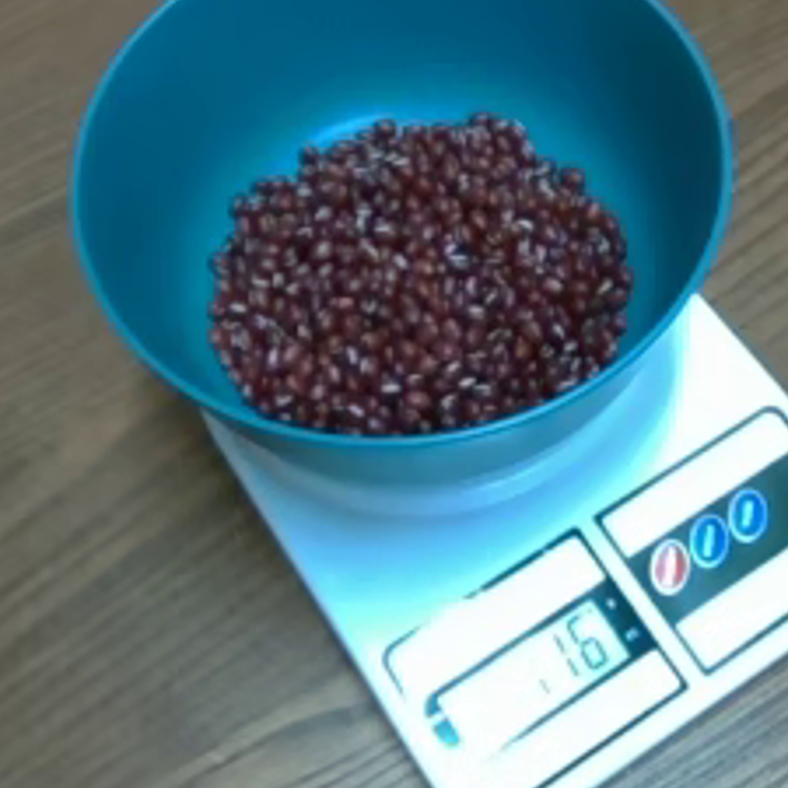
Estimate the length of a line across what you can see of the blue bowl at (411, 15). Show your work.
Actual span ≈ 16.3 cm
Opposite edges: (165, 4), (638, 359)
Span in pixels = √((638 - 165)² + (359 - 4)²) = 591 px
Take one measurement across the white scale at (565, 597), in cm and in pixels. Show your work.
Actual span ≈ 15.2 cm
Opposite edges: (344, 645), (766, 375)
Span in pixels = √((766 - 344)² + (645 - 375)²) = 501 px
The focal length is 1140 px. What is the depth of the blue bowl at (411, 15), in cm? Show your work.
Distance = focal length · actual span / span in pixels = 1140 · 16.3 / 591 = 31.4 cm
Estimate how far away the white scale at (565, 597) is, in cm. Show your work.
Distance = focal length · actual span / span in pixels = 1140 · 15.2 / 501 = 34.6 cm
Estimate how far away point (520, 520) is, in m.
0.334
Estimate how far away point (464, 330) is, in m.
0.327
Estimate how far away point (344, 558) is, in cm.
32.9
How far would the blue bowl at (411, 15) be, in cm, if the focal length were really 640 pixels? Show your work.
Distance = focal length · actual span / span in pixels = 640 · 16.3 / 591 = 17.7 cm
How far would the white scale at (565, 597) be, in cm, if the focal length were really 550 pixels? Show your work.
Distance = focal length · actual span / span in pixels = 550 · 15.2 / 501 = 16.7 cm
